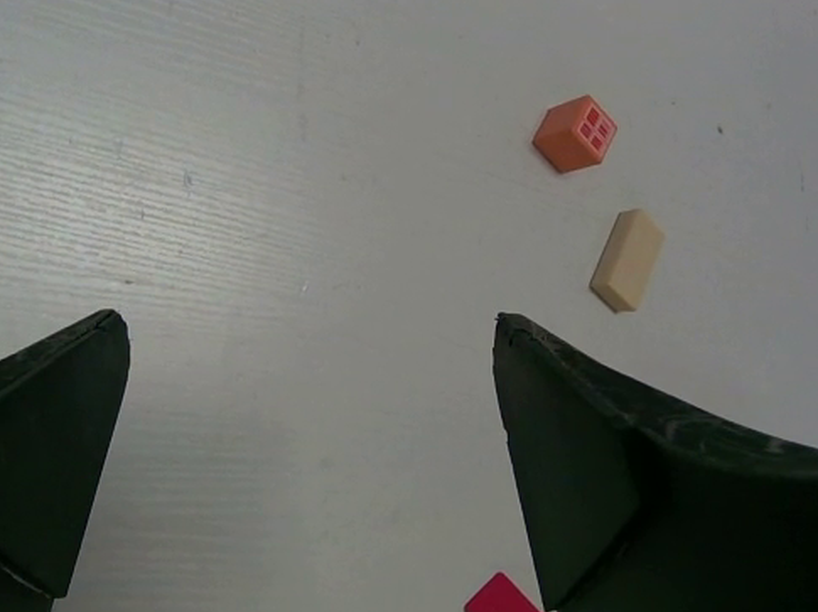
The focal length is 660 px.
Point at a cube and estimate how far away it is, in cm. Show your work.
Position in the image: (574, 137)
Edge pixels: (549, 161), (601, 108)
Span in pixels = √((601 − 549)² + (161 − 108)²) = 74 px
Actual span ≈ 4.1 cm
Depth = focal length × actual span ÷ span in pixels = 660 × 4.1 ÷ 74 = 36.6 cm
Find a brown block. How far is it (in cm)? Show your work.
Position in the image: (623, 272)
Edge pixels: (610, 306), (647, 214)
Span in pixels = √((647 − 610)² + (306 − 214)²) = 99 px
Actual span ≈ 6.5 cm
Depth = focal length × actual span ÷ span in pixels = 660 × 6.5 ÷ 99 = 43.3 cm
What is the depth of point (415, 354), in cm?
34.2
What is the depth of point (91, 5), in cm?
28.1
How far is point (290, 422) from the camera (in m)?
0.305
